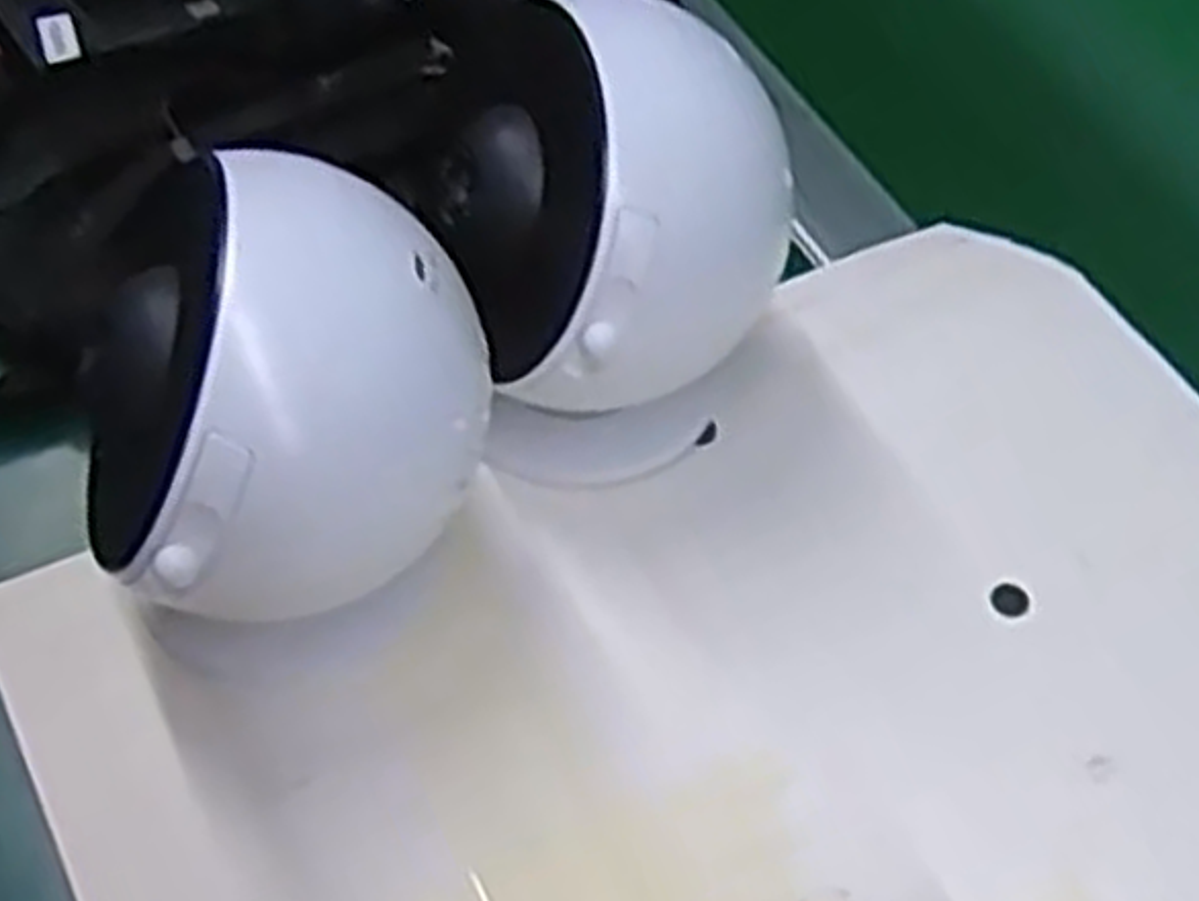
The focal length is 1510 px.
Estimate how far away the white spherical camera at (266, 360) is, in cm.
34.2
